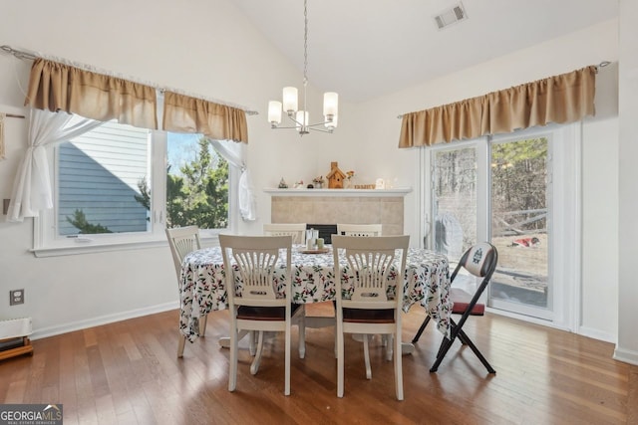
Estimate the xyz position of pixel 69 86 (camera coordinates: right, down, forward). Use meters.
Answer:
(-2.13, -1.08, 2.67)

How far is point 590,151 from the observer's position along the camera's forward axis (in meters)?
2.74

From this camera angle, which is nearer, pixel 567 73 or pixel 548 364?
pixel 548 364

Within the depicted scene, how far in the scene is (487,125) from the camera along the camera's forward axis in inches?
128

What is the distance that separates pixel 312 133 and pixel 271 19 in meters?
1.57

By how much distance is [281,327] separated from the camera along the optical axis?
74.0 inches

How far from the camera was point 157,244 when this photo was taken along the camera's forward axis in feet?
10.9

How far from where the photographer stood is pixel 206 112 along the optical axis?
355 centimetres

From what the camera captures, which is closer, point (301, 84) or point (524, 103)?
point (524, 103)

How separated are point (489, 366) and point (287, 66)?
167 inches

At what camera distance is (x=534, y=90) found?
2926mm

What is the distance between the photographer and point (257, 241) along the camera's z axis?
1.77 metres

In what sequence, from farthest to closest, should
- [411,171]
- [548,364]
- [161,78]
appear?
[411,171] > [161,78] > [548,364]

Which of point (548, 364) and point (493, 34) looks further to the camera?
point (493, 34)

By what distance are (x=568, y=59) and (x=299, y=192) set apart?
10.3 feet

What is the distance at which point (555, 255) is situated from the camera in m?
3.00

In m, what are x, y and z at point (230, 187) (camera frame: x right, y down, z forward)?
(-1.14, -0.32, 4.04)

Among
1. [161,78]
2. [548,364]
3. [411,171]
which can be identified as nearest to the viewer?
[548,364]

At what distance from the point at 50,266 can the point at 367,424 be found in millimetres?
2879

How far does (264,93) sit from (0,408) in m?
3.80

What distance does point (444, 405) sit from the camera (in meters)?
1.78

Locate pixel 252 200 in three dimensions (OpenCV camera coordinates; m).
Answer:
(-0.84, -0.15, 3.97)

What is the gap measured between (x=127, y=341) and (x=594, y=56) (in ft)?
15.2
